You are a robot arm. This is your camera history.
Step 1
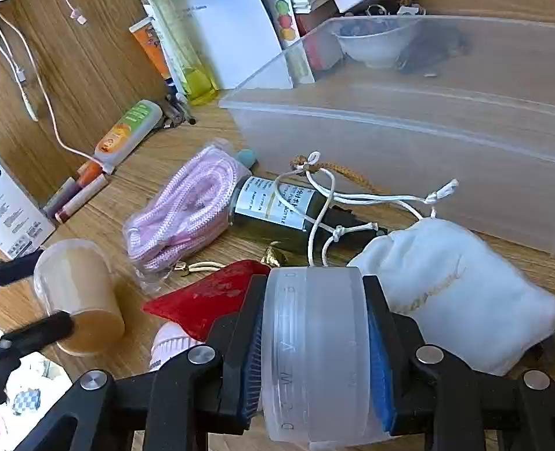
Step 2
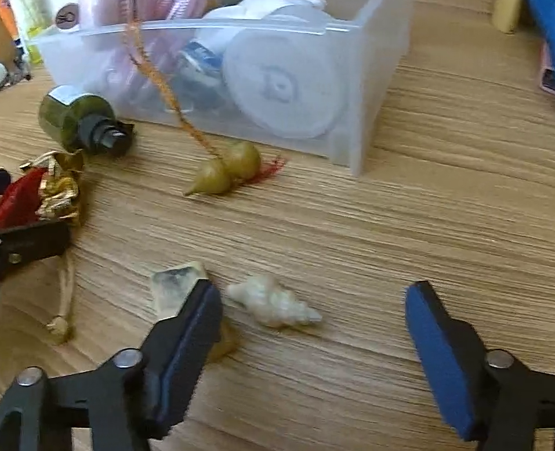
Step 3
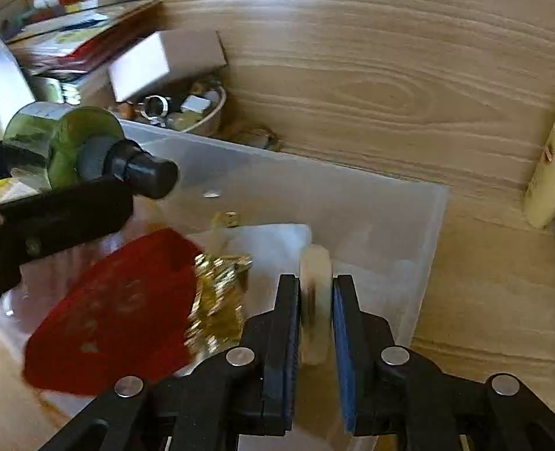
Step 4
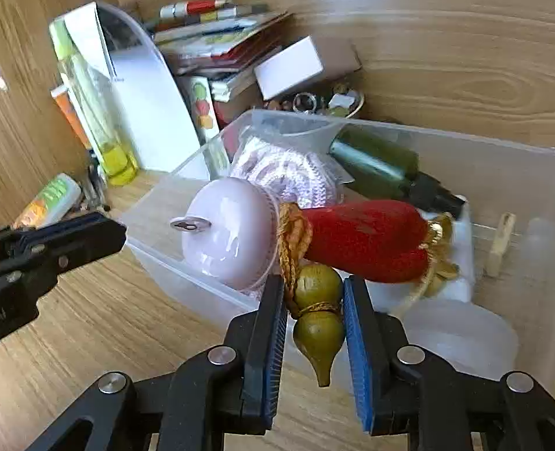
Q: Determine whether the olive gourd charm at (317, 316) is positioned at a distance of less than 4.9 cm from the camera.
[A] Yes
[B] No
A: B
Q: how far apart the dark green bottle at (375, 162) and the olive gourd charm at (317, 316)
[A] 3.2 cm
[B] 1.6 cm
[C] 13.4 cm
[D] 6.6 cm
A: C
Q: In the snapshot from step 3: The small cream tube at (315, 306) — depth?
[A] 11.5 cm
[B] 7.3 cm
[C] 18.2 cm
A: A
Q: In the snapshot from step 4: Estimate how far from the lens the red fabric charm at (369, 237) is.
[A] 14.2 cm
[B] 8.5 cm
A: A
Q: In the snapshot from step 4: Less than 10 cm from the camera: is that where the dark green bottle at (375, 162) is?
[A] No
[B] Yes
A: A
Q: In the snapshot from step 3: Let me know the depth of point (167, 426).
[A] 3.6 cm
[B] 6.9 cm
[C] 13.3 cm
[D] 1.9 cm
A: B
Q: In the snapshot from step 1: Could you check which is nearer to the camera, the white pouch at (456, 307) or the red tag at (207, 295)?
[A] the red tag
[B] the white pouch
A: B
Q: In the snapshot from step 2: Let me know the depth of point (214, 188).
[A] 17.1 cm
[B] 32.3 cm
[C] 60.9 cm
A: A
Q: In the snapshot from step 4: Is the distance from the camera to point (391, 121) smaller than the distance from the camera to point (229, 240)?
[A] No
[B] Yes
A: A
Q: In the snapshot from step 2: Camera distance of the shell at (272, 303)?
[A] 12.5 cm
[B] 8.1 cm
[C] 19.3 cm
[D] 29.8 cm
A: A
